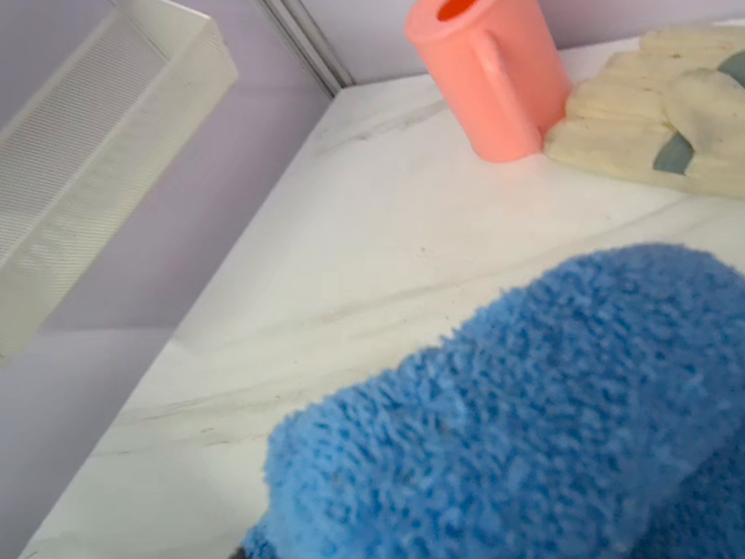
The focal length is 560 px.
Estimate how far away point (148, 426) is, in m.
0.547
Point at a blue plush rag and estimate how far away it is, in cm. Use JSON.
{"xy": [459, 482], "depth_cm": 6.3}
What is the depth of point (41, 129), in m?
0.525
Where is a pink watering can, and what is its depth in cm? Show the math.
Position in the image: (476, 22)
Opposite edges: (426, 64), (543, 17)
Size in the image = sqrt((543 - 426)^2 + (64 - 17)^2) = 126 px
Actual size ≈ 8.9 cm
Depth = focal length * actual size / size in the image = 560 * 8.9 / 126 = 39.6 cm
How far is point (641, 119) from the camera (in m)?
0.389
